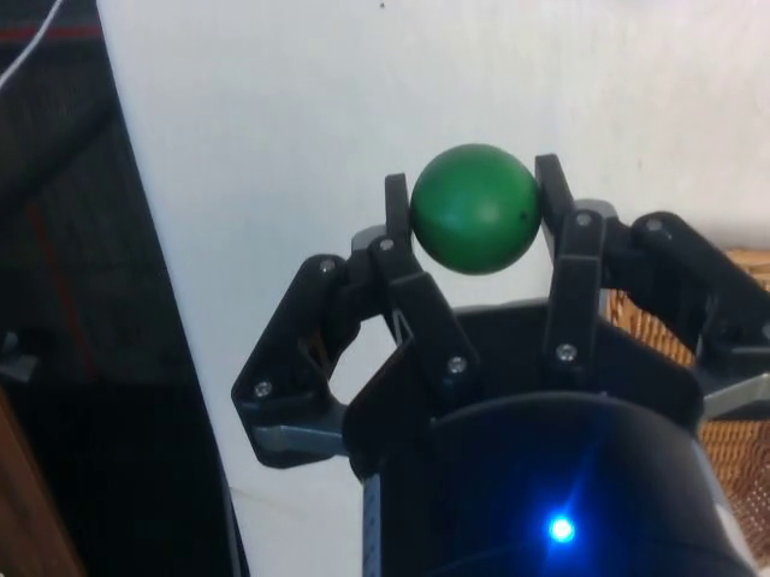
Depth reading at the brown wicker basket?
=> approx. 59.3 cm
